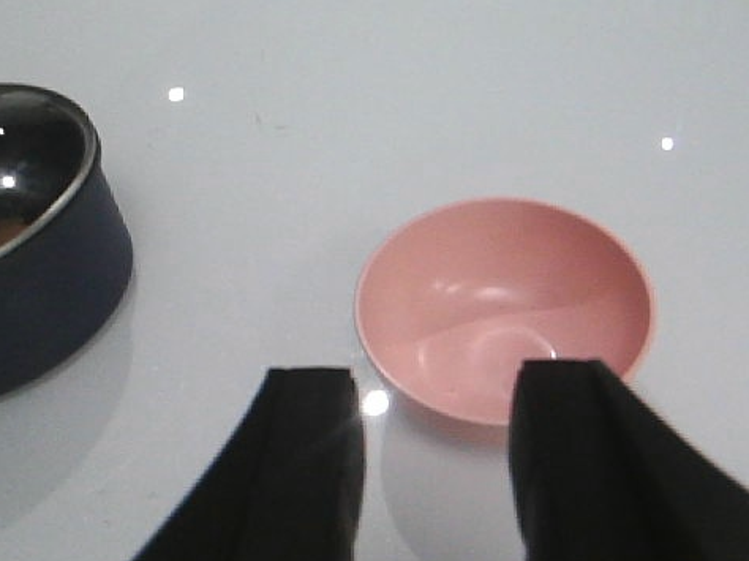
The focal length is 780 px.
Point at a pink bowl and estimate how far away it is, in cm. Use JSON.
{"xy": [489, 285], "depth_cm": 40.8}
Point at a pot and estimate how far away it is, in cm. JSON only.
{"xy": [24, 245], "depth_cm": 35.2}
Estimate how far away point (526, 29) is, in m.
0.647
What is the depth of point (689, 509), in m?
0.078
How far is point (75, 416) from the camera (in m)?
0.387
